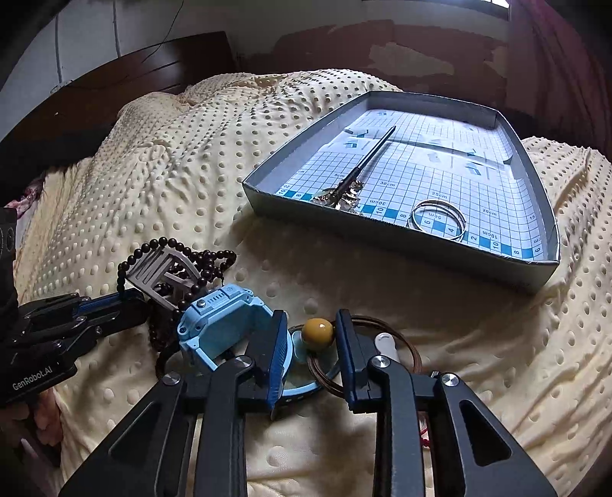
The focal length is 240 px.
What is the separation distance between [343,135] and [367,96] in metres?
0.151

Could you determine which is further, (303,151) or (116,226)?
(303,151)

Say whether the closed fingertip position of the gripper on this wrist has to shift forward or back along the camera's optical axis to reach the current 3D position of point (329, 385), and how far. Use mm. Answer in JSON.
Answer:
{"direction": "back", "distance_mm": 33}

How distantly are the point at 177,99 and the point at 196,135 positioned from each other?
0.524m

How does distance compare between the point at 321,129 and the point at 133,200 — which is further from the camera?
the point at 321,129

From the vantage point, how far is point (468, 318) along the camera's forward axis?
11.0cm

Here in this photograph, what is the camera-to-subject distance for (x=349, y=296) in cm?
13.9

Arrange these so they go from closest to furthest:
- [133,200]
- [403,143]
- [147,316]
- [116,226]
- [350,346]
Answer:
[350,346] → [147,316] → [116,226] → [133,200] → [403,143]

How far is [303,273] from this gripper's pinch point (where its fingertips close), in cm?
3.8

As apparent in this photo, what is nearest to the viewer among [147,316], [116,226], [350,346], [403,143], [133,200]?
[350,346]

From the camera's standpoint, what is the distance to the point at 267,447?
81mm

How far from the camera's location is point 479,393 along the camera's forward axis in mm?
83

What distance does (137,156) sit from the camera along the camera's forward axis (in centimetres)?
28.2

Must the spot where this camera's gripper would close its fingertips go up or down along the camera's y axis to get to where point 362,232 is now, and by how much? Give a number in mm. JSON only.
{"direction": "up", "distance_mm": 53}

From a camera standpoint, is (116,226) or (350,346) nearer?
(350,346)

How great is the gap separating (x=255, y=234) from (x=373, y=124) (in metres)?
0.252

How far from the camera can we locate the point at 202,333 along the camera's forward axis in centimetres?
10.5

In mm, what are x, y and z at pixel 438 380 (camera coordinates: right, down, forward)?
(47, 44, 66)

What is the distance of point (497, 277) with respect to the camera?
0.105 meters

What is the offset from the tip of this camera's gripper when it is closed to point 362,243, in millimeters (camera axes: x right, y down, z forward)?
(35, -46, 25)

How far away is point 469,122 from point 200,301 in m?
0.444

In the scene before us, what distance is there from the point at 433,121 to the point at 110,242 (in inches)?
17.69

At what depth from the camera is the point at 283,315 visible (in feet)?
0.369

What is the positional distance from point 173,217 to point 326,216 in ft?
0.479

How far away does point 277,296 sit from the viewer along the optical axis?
5.86 inches

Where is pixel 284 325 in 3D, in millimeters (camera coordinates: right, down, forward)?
(-11, 31, 107)

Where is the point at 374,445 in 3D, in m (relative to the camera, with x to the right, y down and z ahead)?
(0.031, 0.085, 0.078)
